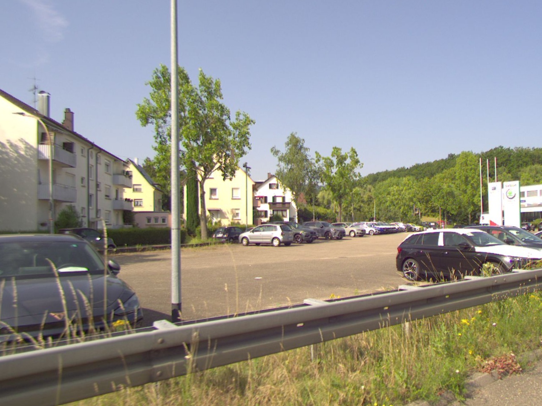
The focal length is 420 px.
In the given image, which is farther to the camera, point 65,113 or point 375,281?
point 65,113

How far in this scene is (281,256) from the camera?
1960cm

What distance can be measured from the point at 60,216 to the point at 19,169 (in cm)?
433

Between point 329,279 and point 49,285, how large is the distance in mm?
8560

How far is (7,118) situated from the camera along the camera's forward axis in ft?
107

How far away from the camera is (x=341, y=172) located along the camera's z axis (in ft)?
184

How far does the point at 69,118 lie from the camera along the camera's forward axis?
46.0m

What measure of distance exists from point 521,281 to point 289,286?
20.7 ft

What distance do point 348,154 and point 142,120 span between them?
3244cm

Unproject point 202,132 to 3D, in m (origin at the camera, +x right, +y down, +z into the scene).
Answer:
(-4.70, -4.74, 30.56)

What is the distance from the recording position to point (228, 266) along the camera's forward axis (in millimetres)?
15531

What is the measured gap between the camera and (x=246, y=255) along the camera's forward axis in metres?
20.2

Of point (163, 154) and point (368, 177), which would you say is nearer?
point (163, 154)

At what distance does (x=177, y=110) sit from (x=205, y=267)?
29.9 feet

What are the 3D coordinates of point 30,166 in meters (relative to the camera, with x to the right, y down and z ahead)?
(-16.98, -2.49, 32.50)

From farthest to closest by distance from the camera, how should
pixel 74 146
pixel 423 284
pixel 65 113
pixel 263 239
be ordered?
pixel 65 113, pixel 74 146, pixel 263 239, pixel 423 284

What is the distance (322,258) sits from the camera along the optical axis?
18073 mm

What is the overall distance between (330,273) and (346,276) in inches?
31.1

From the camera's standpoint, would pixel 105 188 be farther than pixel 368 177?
No

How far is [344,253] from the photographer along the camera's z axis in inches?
822

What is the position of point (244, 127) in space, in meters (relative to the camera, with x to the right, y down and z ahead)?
(-1.63, -4.65, 27.82)

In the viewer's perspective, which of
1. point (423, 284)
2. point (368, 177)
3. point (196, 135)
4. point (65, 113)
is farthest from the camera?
point (368, 177)

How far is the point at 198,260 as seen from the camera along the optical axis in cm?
1844
